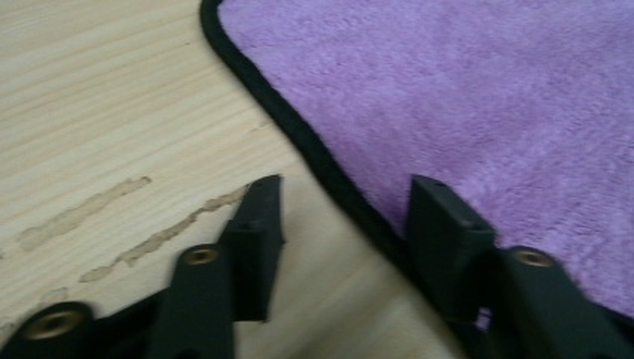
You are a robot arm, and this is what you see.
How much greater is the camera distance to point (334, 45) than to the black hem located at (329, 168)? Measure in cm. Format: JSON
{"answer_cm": 2.9}
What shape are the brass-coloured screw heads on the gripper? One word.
Round
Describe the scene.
A fuzzy purple cloth with a black border lies on a pale wood-grain surface. Brownish stain-like streaks mark the surface to the left of the cloth. Two black gripper fingers reach in from the bottom of the view, one over the bare surface and one by the cloth's edge.
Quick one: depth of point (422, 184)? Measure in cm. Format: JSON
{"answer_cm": 8.8}
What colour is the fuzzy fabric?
The fuzzy fabric is purple.
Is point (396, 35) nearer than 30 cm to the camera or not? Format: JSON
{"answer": true}
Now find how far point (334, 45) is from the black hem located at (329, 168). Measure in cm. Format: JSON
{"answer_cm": 6.5}
